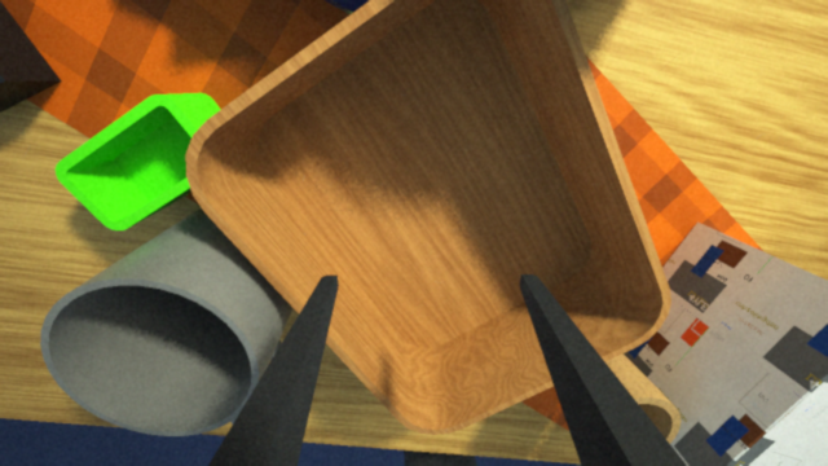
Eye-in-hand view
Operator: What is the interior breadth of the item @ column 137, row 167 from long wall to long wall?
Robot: 0.032 m
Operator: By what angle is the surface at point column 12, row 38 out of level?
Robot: 90°
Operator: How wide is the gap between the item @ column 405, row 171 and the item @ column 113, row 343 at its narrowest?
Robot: 0.010 m
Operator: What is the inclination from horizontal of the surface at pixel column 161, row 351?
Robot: 90°
